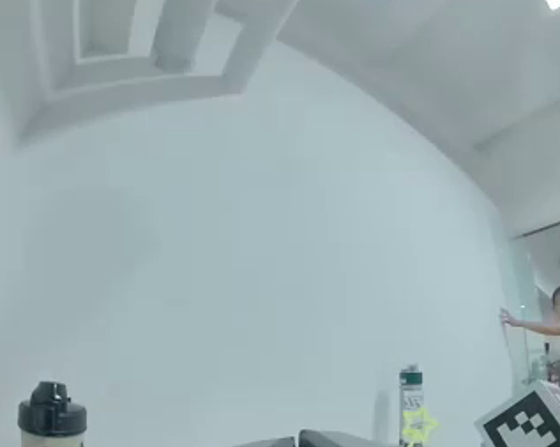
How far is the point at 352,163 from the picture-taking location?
106.3 centimetres

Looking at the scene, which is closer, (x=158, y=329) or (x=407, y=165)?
(x=158, y=329)

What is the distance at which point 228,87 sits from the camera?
92.1 centimetres

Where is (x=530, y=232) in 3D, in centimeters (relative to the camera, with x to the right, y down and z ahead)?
(227.1, -6.4, 189.0)

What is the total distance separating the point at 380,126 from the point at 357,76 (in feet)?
2.351

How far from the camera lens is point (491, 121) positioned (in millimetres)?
2220

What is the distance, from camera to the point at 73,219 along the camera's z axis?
0.529 meters

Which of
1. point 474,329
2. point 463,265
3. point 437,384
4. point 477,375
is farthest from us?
point 463,265

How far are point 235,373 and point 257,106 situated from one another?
847 mm

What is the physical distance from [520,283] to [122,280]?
2563mm

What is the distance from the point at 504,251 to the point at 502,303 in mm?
534

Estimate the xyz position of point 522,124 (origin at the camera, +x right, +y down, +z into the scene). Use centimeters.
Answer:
(232.4, -114.9, 210.6)

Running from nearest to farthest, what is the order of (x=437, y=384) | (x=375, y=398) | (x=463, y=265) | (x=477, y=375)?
(x=375, y=398)
(x=437, y=384)
(x=477, y=375)
(x=463, y=265)

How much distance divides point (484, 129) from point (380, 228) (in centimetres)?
239.3

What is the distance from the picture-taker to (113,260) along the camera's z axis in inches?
20.90

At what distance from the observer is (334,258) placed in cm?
80.4

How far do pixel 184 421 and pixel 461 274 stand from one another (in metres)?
1.360

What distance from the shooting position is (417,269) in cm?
99.0

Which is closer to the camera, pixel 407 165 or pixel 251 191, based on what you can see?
pixel 251 191

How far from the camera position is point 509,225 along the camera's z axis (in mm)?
2041

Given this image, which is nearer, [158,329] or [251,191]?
[158,329]

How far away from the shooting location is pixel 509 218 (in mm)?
2058

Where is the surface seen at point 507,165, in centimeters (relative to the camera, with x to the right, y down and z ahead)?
(218.7, -70.9, 217.1)
